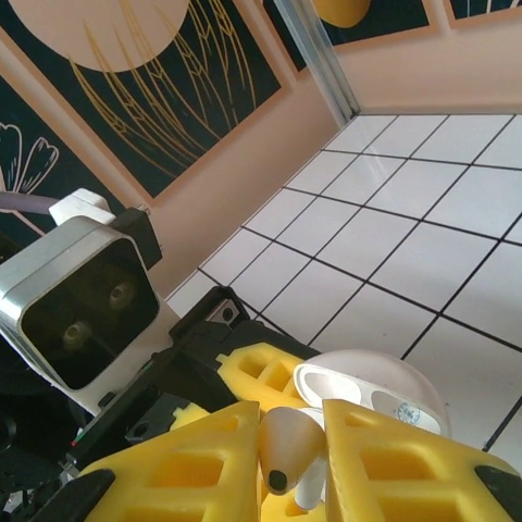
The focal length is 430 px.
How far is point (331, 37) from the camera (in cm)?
75.4
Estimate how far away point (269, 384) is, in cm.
14.8
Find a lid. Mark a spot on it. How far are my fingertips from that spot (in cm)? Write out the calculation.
Where the fingertips would meet: pixel (290, 424), depth ≈ 9.3 cm
Lid: pixel (376, 381), depth ≈ 11.4 cm
Forward = object depth − fingertip depth = 11.4 − 9.3 = 2.1 cm
Right of the fingertips ≈ 2.3 cm
Down from the fingertips ≈ -0.4 cm
Total distance = √(forward² + right² + down²) = √(2.1² + 2.3² + (-0.4)²) = 3.1 cm
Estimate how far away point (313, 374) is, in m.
0.128
